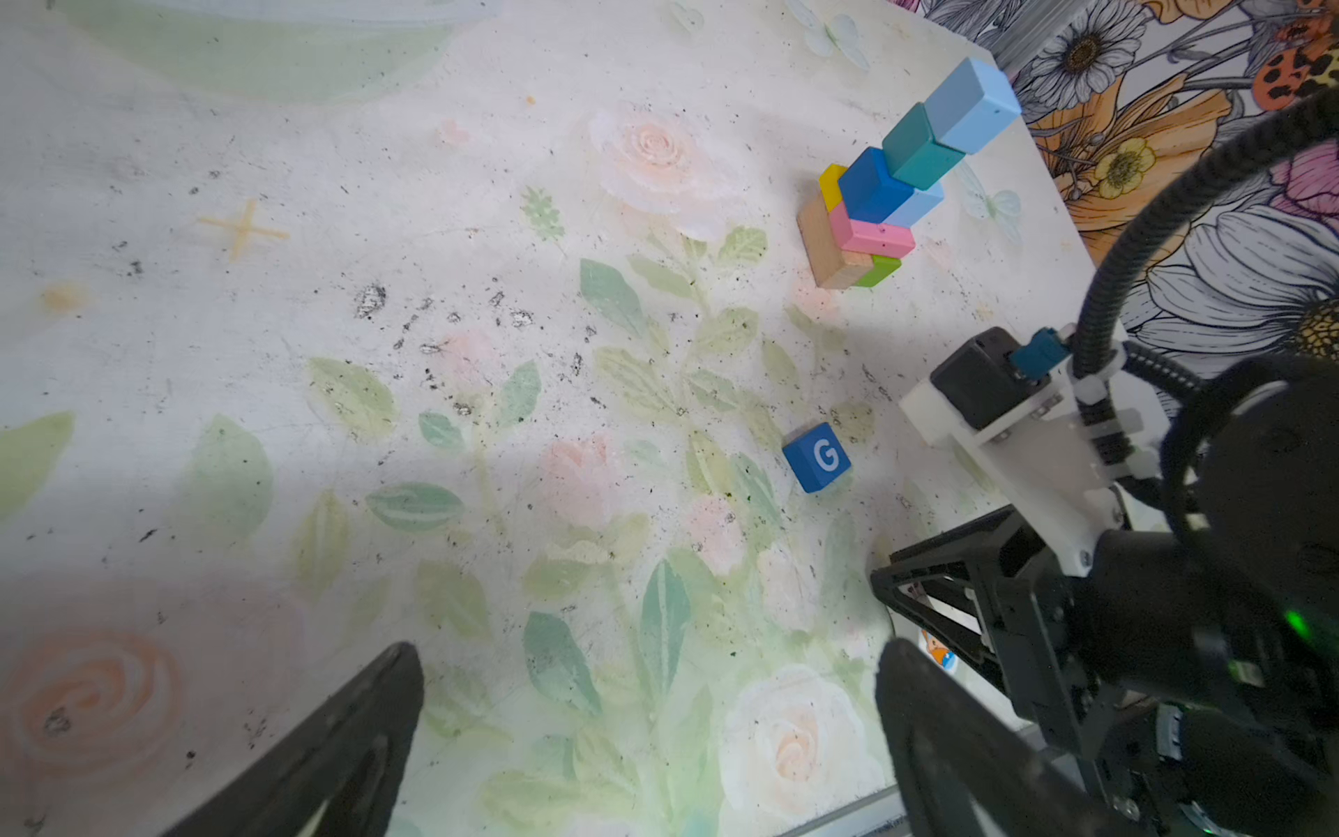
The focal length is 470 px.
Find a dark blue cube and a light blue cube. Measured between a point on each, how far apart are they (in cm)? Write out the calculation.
Dark blue cube: at (816, 455), depth ≈ 27.7 cm
Light blue cube: at (973, 109), depth ≈ 25.5 cm
Difference in the image plane ≈ 19.4 cm
Depth difference = 27.7 - 25.5 = 2.2 cm
Distance = √(difference in the image plane² + depth difference²) = √(19.4² + 2.2²) = 19.5 cm
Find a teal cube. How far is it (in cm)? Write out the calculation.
Pixel: (918, 158)
Edges: (895, 126), (942, 176)
Apparent size = √((942 - 895)² + (176 - 126)²) = 69 px
Actual size ≈ 4.1 cm
Depth = focal length × actual size / apparent size = 470 × 4.1 / 69 = 27.9 cm
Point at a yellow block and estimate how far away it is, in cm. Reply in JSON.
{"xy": [834, 172], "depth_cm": 33.4}
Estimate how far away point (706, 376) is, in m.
0.285
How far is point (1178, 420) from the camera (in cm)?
15.7
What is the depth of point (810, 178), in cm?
39.4
